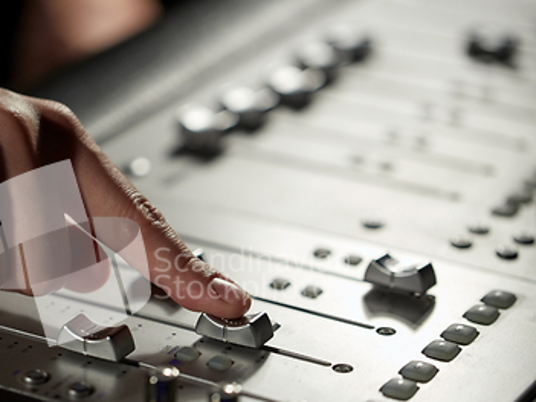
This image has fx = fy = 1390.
The camera's distance to the slider @ x=237, y=329 comes out to forty-five centimetres.
